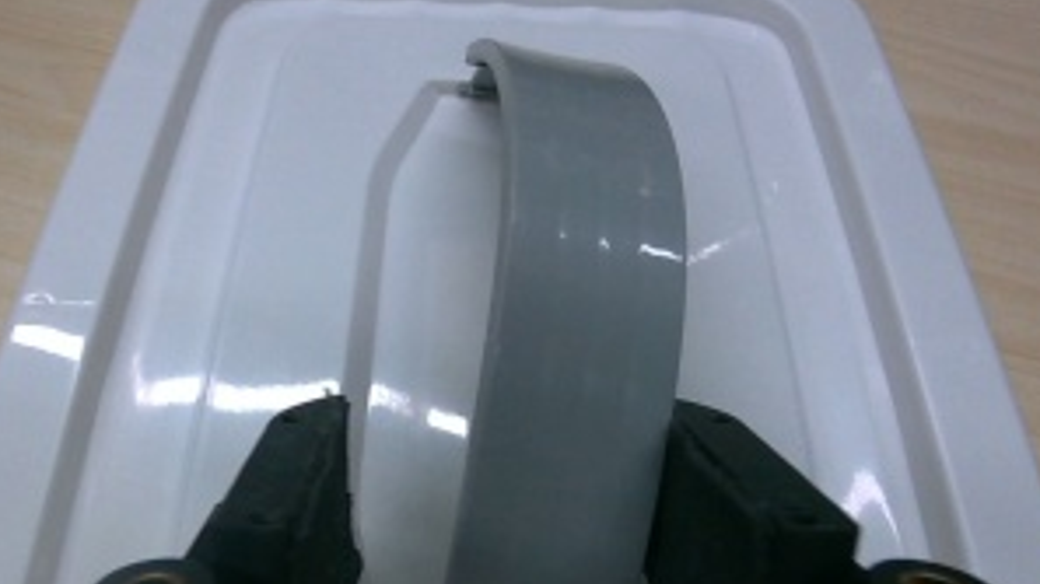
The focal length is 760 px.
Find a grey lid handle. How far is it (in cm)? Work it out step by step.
Location: (579, 337)
Opposite edges: (482, 378), (674, 387)
Span in pixels = √((674 − 482)² + (387 − 378)²) = 192 px
Physical span ≈ 2.1 cm
Depth = focal length × physical span / span in pixels = 760 × 2.1 / 192 = 8.3 cm
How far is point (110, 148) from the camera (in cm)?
16.0
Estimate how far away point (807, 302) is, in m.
0.15
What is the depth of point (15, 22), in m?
0.19
